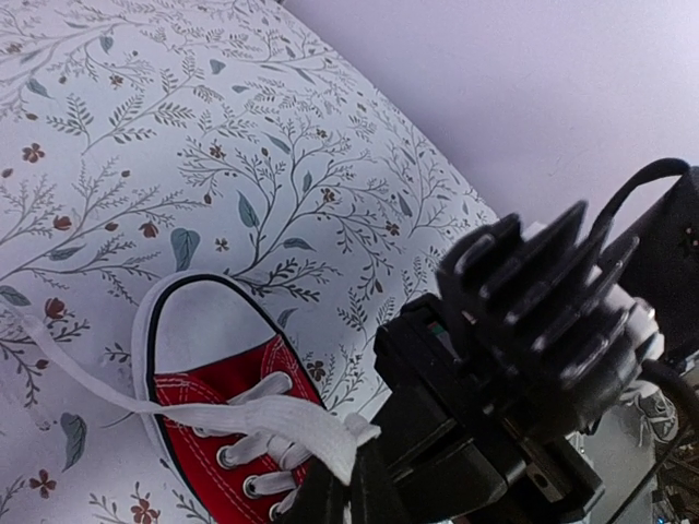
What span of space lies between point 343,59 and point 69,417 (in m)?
0.58

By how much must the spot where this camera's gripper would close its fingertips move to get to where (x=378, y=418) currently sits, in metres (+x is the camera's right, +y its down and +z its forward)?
(0.010, -0.002, 0.014)

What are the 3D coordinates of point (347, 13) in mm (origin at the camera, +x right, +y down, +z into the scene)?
(3, -415, 544)

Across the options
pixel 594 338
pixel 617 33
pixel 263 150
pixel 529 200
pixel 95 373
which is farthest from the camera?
pixel 529 200

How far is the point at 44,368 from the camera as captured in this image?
5.23 inches

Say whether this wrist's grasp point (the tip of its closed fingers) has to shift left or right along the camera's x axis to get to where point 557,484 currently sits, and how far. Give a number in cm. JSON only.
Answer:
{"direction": "right", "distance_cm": 6.7}

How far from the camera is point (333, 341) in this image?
250 millimetres

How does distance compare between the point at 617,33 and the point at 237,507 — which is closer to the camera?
the point at 237,507

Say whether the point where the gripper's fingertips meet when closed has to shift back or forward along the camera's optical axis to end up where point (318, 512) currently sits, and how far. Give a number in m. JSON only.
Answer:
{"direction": "back", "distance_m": 0.035}

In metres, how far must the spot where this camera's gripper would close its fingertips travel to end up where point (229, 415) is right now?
0.06

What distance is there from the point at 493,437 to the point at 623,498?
0.60 meters

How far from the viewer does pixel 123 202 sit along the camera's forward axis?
205mm

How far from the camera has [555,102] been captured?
0.48m

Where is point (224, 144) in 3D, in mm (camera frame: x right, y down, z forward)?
(-99, -92, 284)

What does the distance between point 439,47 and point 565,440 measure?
57.6 centimetres

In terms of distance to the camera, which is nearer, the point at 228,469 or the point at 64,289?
the point at 228,469

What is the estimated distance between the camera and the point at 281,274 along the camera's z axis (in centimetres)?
25.3

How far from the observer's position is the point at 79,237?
0.17 meters

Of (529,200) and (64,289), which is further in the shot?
(529,200)

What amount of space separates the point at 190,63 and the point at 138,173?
6.39 inches

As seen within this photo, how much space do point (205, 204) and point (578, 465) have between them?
0.826ft

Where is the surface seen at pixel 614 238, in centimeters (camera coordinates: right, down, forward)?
(44.7, -3.1, 51.1)

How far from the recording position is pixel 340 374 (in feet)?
0.78

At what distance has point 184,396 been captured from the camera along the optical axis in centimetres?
13.3

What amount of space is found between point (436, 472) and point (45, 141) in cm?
28.1

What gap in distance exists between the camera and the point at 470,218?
1.621ft

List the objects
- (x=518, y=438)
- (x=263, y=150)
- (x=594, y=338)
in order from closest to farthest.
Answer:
(x=594, y=338) → (x=518, y=438) → (x=263, y=150)
